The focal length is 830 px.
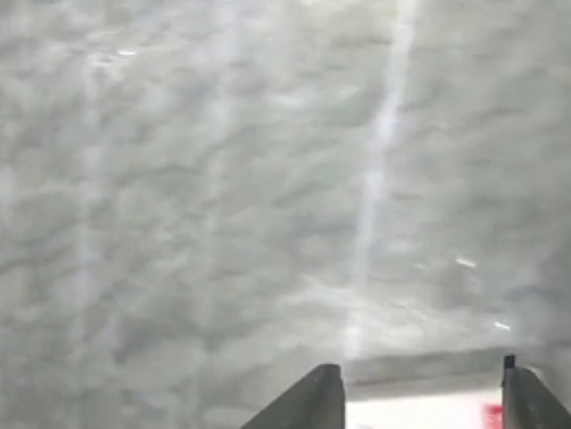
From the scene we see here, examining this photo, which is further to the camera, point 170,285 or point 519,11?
point 170,285

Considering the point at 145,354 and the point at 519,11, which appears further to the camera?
the point at 145,354

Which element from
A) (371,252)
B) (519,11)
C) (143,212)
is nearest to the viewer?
(519,11)

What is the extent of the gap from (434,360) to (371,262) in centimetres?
2.9

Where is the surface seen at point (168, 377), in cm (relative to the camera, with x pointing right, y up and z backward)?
(-3.1, -4.4, -22.9)

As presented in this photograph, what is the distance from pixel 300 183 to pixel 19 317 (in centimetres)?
9.2

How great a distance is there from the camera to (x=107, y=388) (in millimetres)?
237

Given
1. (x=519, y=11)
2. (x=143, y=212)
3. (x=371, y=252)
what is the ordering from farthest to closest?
(x=143, y=212) → (x=371, y=252) → (x=519, y=11)

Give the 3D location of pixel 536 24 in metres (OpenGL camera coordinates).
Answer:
(0.054, 0.042, -0.176)

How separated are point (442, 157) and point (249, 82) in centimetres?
4.9

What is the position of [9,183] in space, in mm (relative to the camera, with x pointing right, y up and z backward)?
(-70, 7, -233)

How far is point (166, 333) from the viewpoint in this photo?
8.90 inches

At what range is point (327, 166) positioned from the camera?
200 mm

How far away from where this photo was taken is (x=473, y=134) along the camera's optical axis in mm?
186

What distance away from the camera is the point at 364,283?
0.666ft

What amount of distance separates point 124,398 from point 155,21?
10.1 cm

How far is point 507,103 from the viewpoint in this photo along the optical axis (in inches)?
7.15

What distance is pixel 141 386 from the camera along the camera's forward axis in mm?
233

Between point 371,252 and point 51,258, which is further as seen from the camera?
point 51,258

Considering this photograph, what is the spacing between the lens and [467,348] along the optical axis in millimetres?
197

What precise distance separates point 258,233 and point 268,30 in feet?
0.160

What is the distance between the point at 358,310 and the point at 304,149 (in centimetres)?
4.2

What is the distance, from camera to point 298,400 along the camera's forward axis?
4.90 inches
